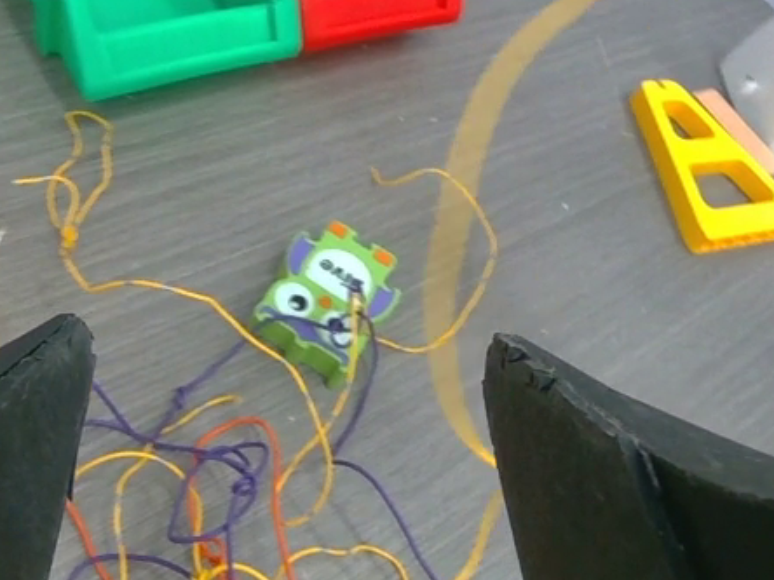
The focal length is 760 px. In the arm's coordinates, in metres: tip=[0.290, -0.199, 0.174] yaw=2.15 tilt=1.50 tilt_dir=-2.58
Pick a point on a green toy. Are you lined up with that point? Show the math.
Green toy: at (335, 270)
Spot straight below the gripper: (173, 555)
Error right in the image ≈ 0.058 m
Error up in the image ≈ 0.122 m
Image right, in the arm's axes = (cos(yaw), sin(yaw)) = (cos(2.15), sin(2.15)) = (-0.547, 0.837)
Image up, in the arm's axes = (-sin(yaw), cos(yaw)) = (-0.837, -0.547)
Move = error right × image right + error up × image up = 0.058 × (-0.547, 0.837) + 0.122 × (-0.837, -0.547) = (-0.134, -0.018) m
Target = tip + move = (0.290, -0.199) + (-0.134, -0.018) = (0.156, -0.217) m
Length of the move = √((-0.134)² + (-0.018)²) = 0.135 m
Lined up (within 0.02 m)? 0.135 ≥ 0.02, so no
